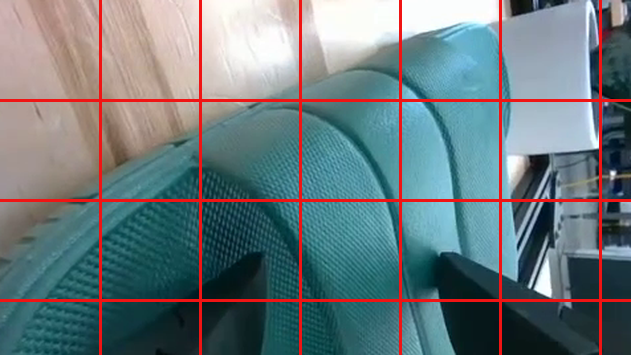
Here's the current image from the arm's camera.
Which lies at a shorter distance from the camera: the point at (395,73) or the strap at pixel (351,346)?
The strap at pixel (351,346)
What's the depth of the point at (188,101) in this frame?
0.121 m
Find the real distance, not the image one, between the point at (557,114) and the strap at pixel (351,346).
0.232 m
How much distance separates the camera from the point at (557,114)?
0.265 m
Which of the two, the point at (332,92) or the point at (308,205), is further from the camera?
The point at (332,92)
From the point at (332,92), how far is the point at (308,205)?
0.036 m
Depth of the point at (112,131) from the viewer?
0.103 m
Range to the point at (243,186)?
0.088 m
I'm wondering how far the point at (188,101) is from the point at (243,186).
0.044 m
